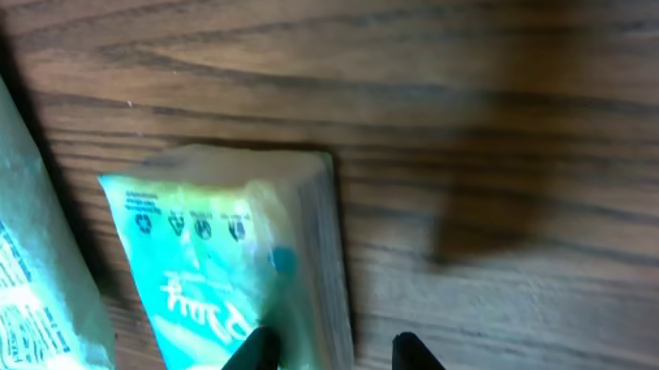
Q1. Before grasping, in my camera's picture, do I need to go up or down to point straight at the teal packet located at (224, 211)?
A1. Up.

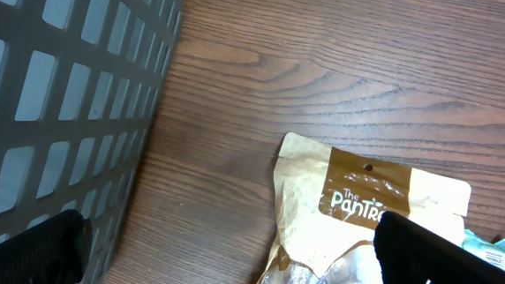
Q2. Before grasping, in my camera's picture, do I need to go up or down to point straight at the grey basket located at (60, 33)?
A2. Up.

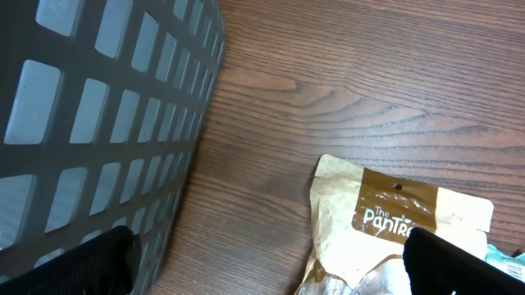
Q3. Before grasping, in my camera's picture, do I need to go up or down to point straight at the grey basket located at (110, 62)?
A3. Up.

